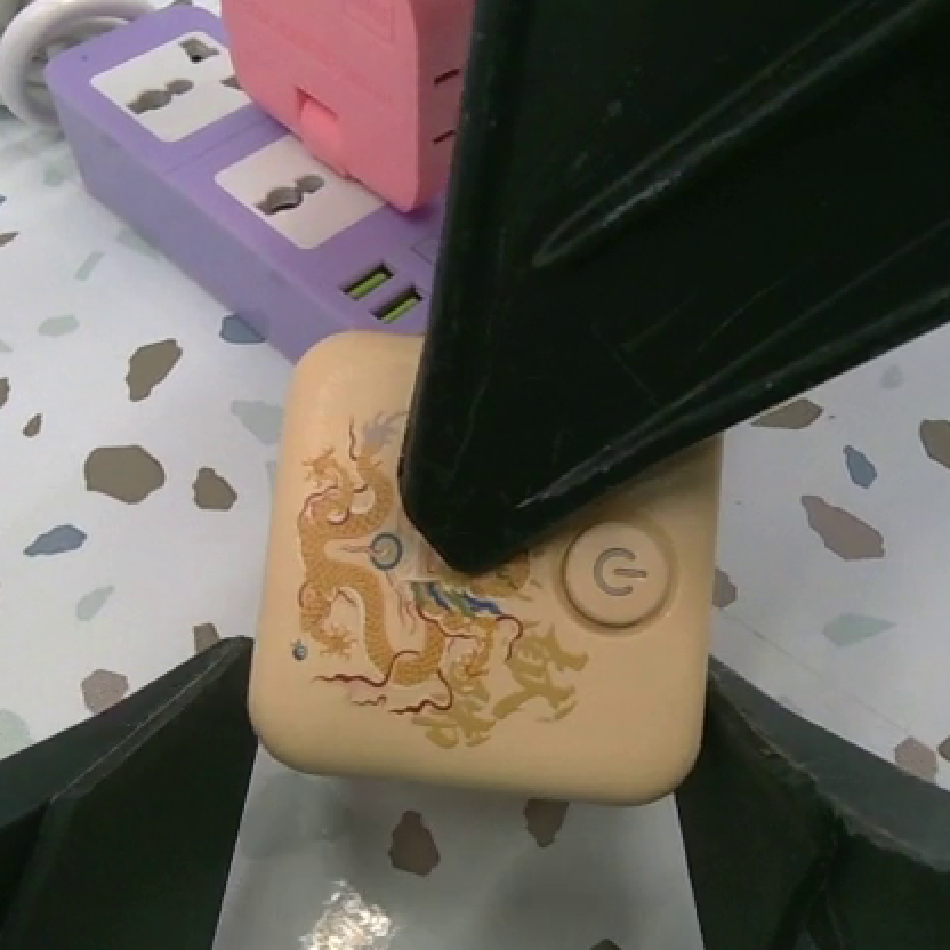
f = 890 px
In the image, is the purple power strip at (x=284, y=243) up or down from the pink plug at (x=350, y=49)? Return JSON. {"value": "down"}
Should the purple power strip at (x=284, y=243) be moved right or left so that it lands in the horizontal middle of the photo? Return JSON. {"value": "right"}
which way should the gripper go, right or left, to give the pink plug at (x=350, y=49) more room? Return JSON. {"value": "right"}
